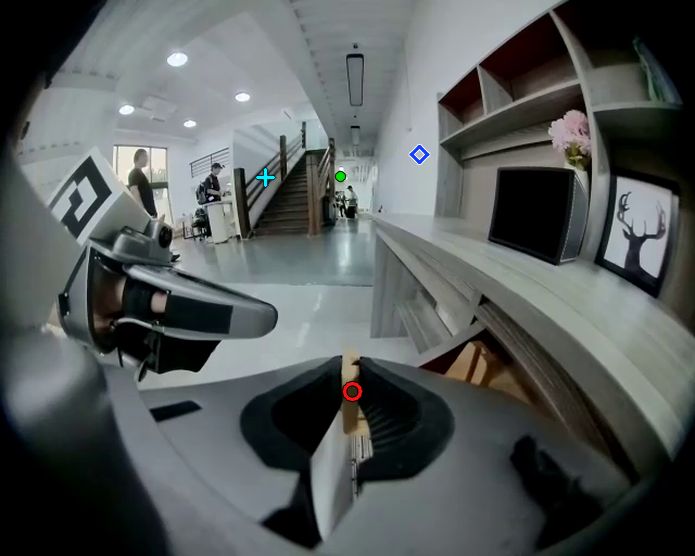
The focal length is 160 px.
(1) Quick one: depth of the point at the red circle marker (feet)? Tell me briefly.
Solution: About 0.3 ft.
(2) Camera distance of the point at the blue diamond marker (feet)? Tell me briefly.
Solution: Its depth is about 3.8 ft.
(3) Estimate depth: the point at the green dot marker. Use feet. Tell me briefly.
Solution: Somewhere near 13.4 ft.
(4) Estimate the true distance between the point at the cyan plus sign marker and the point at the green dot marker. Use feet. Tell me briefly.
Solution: Around 6.5 ft, point to point.
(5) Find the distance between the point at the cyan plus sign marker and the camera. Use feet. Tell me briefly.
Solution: I'd say 10.0 ft.
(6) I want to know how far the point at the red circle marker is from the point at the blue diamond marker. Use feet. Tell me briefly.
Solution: Close to 5.4 ft.
